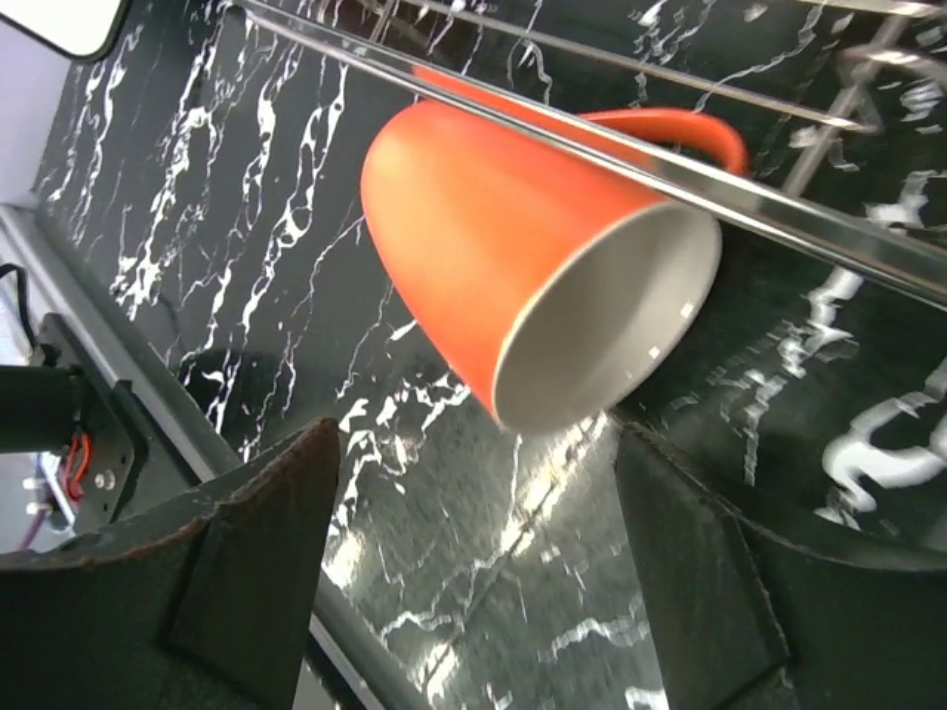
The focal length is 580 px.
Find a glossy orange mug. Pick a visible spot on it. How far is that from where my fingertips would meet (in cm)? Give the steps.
Where the fingertips would meet: pixel (472, 437), depth ≈ 14.9 cm
Glossy orange mug: pixel (490, 237), depth ≈ 15.1 cm
Forward = object depth − fingertip depth = 15.1 − 14.9 = 0.2 cm
Right of the fingertips ≈ 0.5 cm
Down from the fingertips ≈ -5.2 cm
Straight-line distance = √(forward² + right² + down²) = √(0.2² + 0.5² + (-5.2)²) = 5.2 cm
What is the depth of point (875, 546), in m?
0.071
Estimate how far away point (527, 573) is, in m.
0.223
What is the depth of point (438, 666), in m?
0.243
